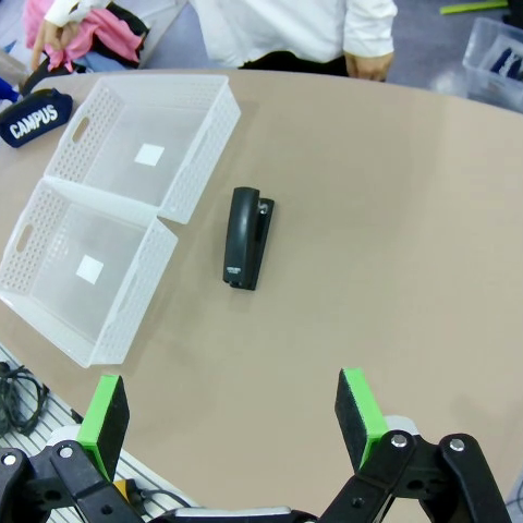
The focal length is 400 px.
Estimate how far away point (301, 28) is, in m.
0.58
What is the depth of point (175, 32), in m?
2.27
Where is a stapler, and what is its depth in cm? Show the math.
Location: (246, 235)
Endpoints: (235, 288), (255, 188)
Apparent span = √((255 − 235)² + (288 − 188)²) = 102 px
Physical span ≈ 11.7 cm
Depth = focal length × physical span ÷ apparent span = 400 × 11.7 ÷ 102 = 45.9 cm
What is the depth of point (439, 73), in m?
1.39
